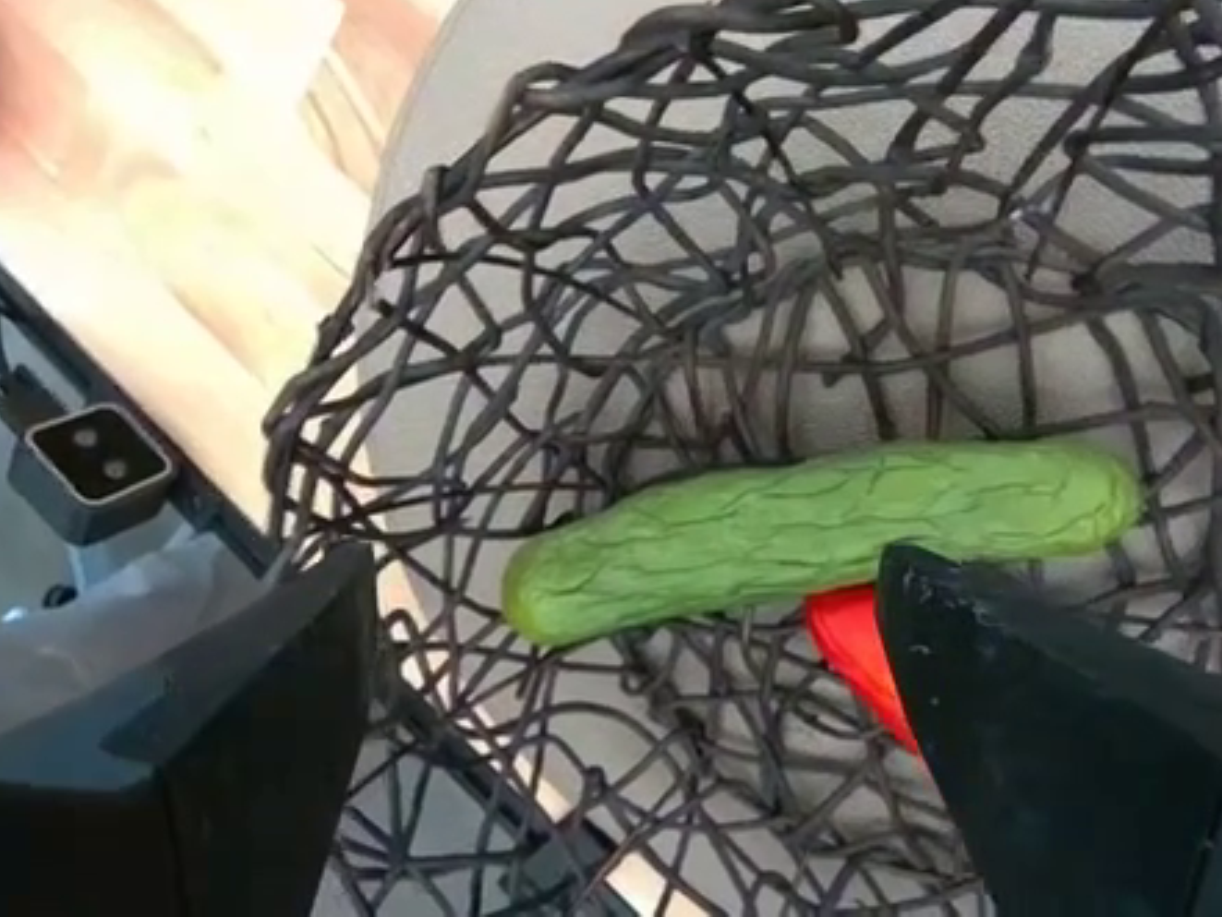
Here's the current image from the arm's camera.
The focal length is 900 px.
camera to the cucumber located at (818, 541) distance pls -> about 22.6 centimeters
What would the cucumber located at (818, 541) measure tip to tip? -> about 16.0 centimeters
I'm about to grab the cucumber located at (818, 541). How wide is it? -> about 3.3 centimeters
